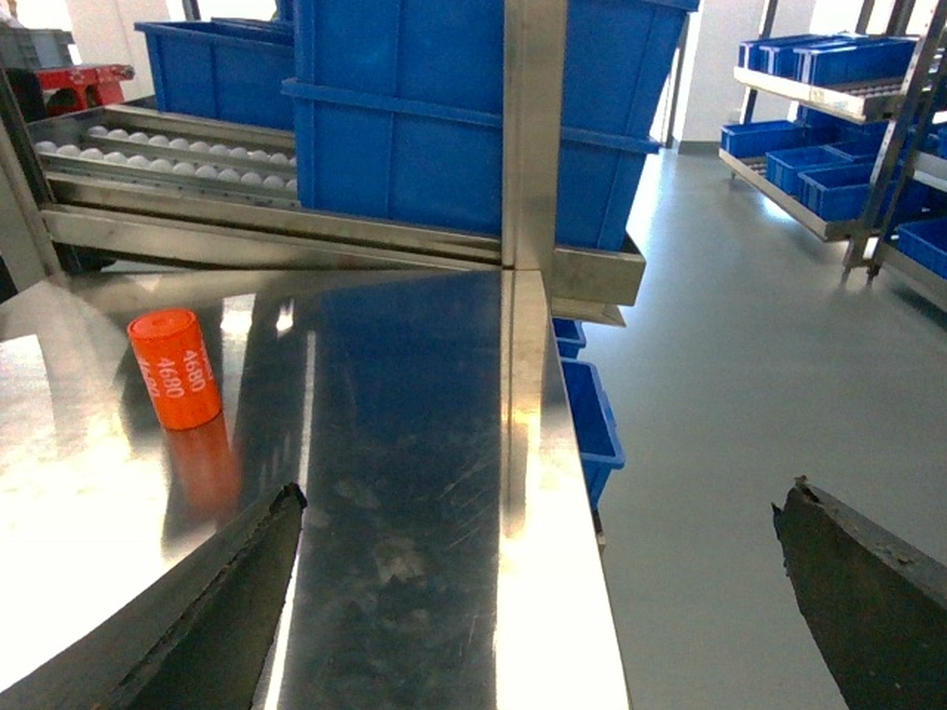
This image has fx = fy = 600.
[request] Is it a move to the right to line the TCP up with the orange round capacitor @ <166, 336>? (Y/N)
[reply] N
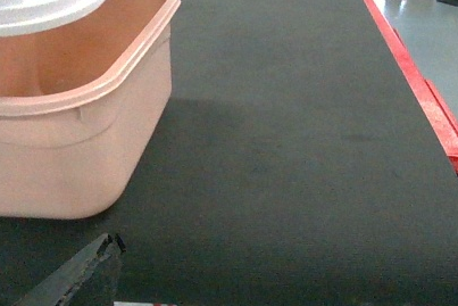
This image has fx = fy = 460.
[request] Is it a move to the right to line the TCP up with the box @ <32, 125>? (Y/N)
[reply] N
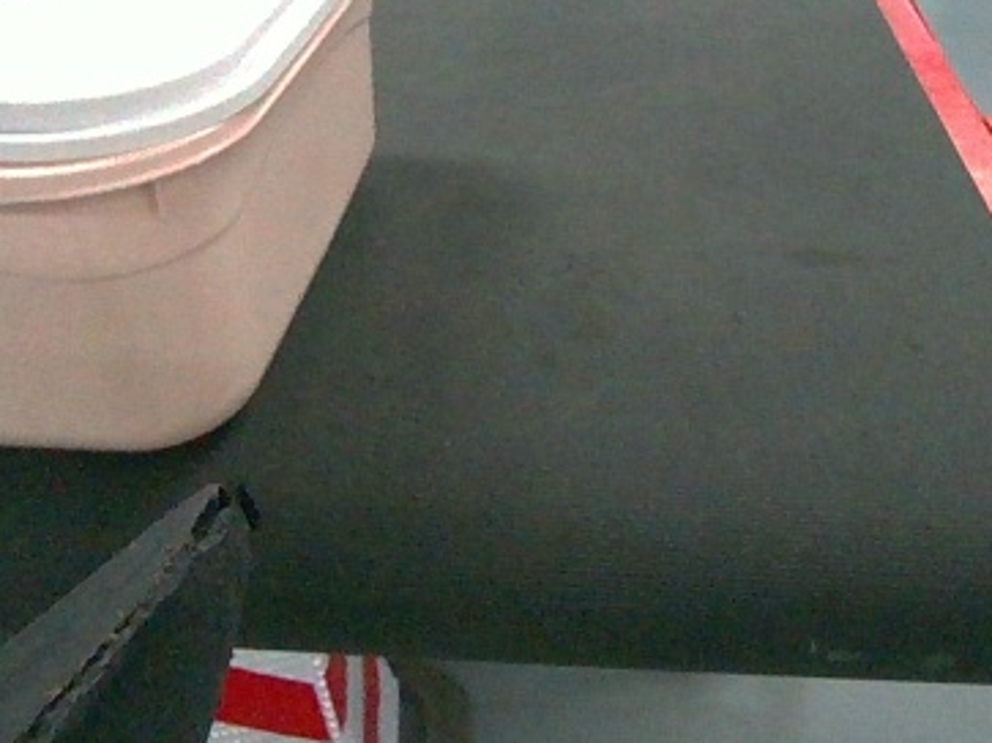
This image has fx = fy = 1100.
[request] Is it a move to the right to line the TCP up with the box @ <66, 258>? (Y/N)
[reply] N
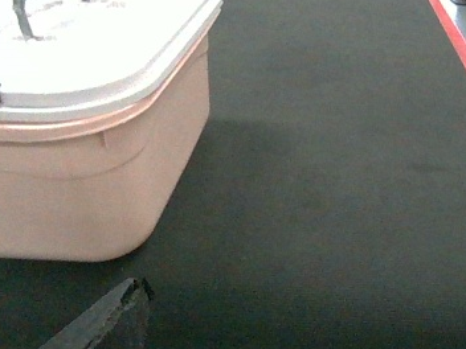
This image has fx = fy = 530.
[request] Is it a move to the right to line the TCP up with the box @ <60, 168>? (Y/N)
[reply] N
